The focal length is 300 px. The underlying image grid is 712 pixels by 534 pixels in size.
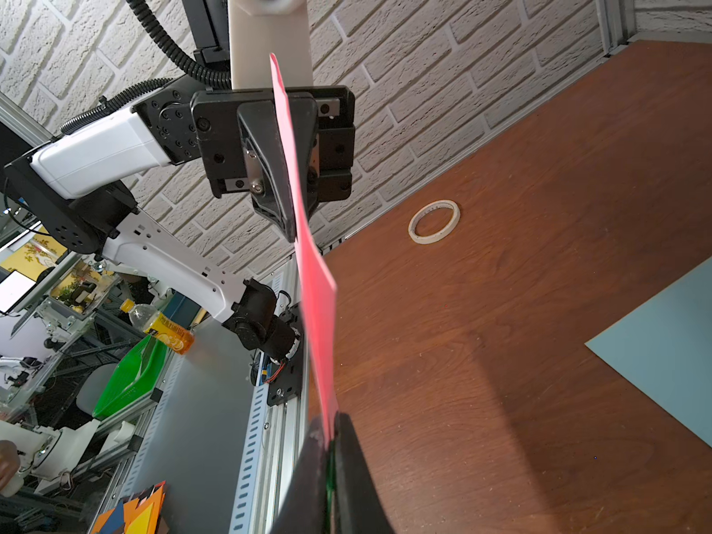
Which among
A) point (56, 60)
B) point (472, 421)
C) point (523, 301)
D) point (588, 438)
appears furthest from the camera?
point (56, 60)

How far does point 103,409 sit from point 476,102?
1.433 metres

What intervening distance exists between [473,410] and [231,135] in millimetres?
326

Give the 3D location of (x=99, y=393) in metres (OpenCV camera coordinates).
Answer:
(-1.030, 0.472, 1.129)

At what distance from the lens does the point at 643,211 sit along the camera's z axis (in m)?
0.350

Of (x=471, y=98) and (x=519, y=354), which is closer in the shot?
(x=519, y=354)

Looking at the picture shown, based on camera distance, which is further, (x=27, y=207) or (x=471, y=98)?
(x=471, y=98)

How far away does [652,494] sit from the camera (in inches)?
9.03

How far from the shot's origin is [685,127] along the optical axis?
38.2 centimetres

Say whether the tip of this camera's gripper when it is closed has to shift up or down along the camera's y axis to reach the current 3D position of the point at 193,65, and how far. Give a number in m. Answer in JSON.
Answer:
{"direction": "up", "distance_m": 0.184}

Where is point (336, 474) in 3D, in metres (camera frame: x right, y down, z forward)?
(-0.005, 0.046, 0.073)

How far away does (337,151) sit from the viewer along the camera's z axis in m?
0.212

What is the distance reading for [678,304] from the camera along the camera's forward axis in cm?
28.5

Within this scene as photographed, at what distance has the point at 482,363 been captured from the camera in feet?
1.142

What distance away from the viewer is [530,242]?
0.407 meters

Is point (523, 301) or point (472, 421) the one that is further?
point (523, 301)

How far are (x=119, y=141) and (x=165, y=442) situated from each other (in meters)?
0.602

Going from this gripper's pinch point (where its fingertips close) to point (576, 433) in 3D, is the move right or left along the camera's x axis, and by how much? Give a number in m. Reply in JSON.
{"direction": "right", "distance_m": 0.191}

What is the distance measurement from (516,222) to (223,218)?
0.635 meters

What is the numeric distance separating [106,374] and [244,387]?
3.528 feet

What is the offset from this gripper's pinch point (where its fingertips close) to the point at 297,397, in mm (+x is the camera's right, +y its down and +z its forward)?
(-88, 146, 382)

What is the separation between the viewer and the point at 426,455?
32.4 cm

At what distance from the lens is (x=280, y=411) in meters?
0.480

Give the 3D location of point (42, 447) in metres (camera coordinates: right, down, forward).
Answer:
(-0.789, 0.426, 0.698)

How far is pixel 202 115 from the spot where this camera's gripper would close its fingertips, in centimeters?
17.5

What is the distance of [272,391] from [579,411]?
415 mm

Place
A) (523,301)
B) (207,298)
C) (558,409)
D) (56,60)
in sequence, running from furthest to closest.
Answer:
(56,60), (207,298), (523,301), (558,409)
